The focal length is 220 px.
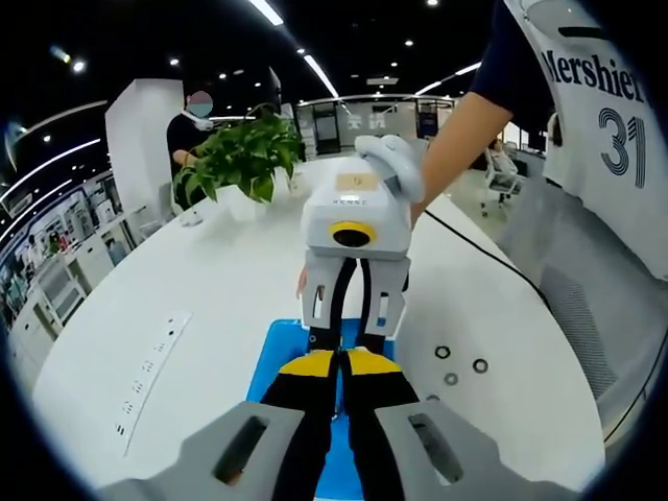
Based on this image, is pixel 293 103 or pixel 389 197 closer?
pixel 389 197

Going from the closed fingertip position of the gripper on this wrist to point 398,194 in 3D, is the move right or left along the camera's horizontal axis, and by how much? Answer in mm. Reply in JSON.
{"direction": "right", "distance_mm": 38}

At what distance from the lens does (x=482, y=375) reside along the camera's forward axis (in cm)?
17.1

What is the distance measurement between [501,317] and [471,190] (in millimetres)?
3493

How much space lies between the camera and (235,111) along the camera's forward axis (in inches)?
159.46

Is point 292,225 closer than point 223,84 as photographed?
Yes

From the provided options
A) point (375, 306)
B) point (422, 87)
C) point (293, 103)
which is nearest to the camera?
point (375, 306)

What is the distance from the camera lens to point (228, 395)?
0.607ft

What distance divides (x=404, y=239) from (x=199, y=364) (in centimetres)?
28.4

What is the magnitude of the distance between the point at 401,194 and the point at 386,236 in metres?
0.033

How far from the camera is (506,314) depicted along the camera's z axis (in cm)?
22.8

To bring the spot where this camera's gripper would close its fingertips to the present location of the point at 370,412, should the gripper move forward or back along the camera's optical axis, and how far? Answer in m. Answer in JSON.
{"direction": "back", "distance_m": 0.061}

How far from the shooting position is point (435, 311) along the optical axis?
0.265m

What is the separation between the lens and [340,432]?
14.9 centimetres

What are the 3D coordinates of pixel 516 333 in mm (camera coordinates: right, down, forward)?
(229, 105, 199)

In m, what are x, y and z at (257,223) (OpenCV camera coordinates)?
(-0.234, -0.081, 0.611)

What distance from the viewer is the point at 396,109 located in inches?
197.31

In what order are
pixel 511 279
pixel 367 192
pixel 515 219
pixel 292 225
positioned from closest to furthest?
1. pixel 367 192
2. pixel 511 279
3. pixel 515 219
4. pixel 292 225

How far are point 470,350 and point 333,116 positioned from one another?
6.426m

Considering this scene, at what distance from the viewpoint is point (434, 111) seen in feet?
15.599

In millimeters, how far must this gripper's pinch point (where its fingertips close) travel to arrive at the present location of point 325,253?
84

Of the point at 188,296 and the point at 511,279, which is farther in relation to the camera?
the point at 188,296

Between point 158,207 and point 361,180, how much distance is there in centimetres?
251.8

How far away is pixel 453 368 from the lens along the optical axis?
7.41 inches

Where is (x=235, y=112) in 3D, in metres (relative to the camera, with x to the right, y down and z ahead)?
(-2.446, -3.336, 4.083)

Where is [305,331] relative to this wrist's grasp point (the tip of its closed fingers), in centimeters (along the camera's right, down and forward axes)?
(-3.8, 2.6, 10.5)

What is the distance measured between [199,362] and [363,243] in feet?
0.857
